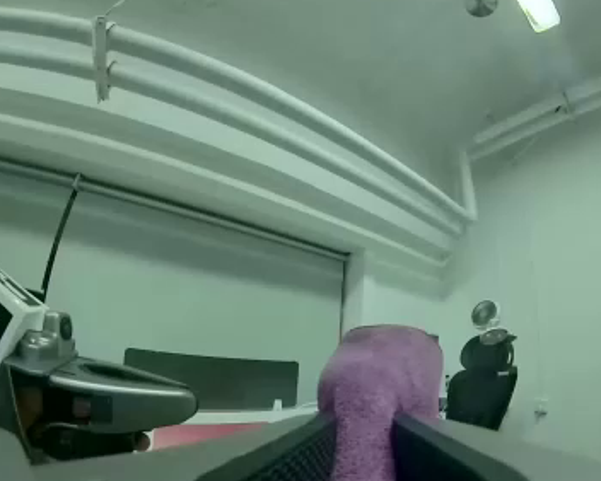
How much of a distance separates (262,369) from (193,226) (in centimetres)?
88.1

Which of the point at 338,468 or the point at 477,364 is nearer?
the point at 338,468

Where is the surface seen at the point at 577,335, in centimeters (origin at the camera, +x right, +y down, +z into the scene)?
(186.9, 59.8, 102.3)

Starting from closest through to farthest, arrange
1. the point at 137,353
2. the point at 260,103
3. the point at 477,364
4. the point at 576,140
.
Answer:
the point at 477,364 < the point at 137,353 < the point at 260,103 < the point at 576,140

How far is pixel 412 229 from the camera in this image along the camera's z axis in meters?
1.95

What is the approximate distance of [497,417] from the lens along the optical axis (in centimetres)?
78.5

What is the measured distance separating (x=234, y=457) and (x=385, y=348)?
0.09 m

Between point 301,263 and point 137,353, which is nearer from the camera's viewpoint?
point 137,353

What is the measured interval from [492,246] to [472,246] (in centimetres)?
20.7

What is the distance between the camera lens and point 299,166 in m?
1.58

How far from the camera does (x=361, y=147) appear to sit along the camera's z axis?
123.6cm

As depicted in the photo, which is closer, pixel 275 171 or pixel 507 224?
pixel 275 171

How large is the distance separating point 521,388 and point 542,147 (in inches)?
85.44

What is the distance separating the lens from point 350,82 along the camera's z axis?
2.08m

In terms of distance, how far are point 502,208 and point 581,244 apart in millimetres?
804

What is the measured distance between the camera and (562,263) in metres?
1.28

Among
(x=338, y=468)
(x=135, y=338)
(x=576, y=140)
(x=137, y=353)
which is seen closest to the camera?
(x=338, y=468)

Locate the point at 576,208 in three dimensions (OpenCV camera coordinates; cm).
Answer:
(207.3, -35.1, 128.5)

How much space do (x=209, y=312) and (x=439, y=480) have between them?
1.49 meters

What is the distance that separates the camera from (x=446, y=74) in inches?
69.87

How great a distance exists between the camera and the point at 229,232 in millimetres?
1602

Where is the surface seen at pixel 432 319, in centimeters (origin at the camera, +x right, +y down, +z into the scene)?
(114.0, 68.6, 196.0)

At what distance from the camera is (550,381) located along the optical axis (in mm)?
1073
